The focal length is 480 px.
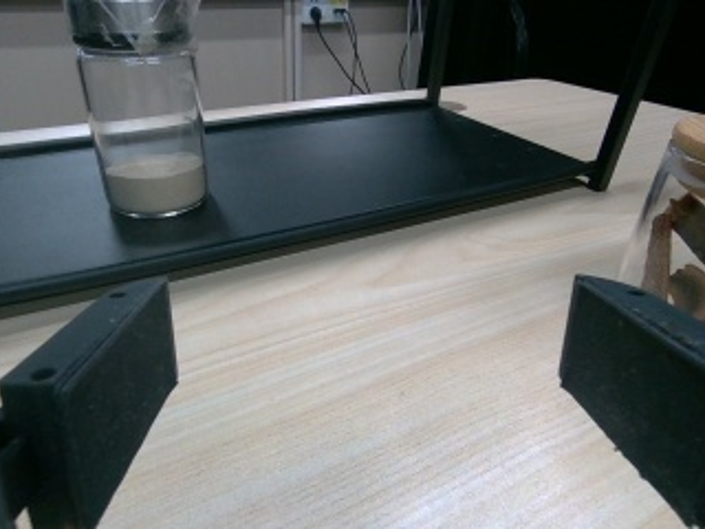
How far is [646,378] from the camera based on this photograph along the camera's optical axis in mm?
68

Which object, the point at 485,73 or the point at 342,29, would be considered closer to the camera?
the point at 485,73

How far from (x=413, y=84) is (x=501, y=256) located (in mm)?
1758

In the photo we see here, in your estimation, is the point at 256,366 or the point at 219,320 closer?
the point at 256,366

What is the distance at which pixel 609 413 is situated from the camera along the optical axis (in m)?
0.08

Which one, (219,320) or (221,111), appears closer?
(219,320)

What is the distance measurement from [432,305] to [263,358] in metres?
0.08

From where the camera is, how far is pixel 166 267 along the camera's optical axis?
217 mm

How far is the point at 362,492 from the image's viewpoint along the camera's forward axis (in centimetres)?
14.0

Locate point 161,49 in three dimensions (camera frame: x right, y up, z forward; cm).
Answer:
(-8.9, 10.0, 21.8)

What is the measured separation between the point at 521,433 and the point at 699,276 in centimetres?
7.7

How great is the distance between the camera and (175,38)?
0.22 meters

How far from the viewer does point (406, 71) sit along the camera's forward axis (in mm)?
1829

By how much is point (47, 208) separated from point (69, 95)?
1406 mm

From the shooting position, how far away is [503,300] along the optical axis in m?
0.23

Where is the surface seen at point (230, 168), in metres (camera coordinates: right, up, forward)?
(-0.084, 0.066, 0.324)

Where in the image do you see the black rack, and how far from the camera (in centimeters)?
(305, 175), 32.1 centimeters

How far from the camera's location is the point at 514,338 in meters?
0.20
